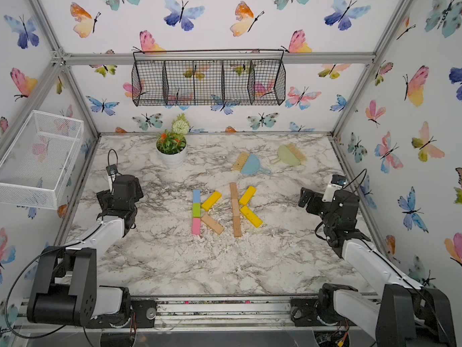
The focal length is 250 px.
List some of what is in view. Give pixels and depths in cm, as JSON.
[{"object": "white pot with plant", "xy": [171, 144], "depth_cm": 97.5}]
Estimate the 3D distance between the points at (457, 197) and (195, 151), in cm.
87.7
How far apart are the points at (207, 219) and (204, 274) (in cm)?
19.5
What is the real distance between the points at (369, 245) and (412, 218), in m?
0.376
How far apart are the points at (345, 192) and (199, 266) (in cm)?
50.9
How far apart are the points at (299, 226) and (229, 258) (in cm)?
29.3
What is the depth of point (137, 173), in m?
1.090
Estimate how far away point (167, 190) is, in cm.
103.2
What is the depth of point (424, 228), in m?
0.769
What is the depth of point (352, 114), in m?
1.145
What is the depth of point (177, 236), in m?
0.912
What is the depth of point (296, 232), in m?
0.923
